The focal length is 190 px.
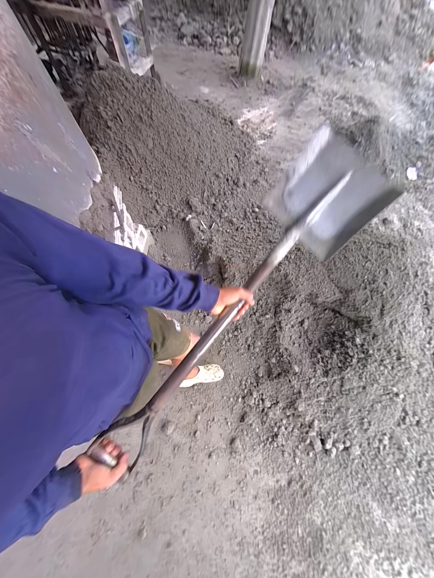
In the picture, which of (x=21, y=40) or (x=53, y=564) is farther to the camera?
(x=53, y=564)

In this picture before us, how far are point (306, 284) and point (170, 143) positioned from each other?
130.9 cm

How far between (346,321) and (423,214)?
1461 mm

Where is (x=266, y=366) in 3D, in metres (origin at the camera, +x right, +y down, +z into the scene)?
(0.282, 0.447, 1.112)

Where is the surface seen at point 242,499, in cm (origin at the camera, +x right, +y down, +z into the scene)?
(12.4, 102.2, 93.6)

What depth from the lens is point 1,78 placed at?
492mm

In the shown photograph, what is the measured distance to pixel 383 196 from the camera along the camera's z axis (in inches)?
17.23

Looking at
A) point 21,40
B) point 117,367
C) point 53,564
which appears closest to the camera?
point 117,367

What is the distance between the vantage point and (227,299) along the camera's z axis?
44.1 centimetres

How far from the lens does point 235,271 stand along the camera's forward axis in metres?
1.149

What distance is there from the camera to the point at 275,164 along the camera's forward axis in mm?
1652

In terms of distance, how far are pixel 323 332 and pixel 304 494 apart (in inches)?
31.25

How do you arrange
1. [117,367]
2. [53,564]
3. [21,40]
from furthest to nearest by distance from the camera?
[53,564] → [21,40] → [117,367]

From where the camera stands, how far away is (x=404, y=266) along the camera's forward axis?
871mm

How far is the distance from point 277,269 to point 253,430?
874mm

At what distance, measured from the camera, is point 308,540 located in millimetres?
887

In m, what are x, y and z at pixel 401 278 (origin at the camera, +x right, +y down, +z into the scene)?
(0.830, -0.049, 0.867)

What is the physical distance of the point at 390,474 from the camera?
0.986 meters

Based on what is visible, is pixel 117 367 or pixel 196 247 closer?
pixel 117 367

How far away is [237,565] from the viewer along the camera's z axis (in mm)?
852

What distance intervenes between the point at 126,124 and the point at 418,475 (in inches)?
101.48

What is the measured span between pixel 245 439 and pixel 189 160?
1799mm
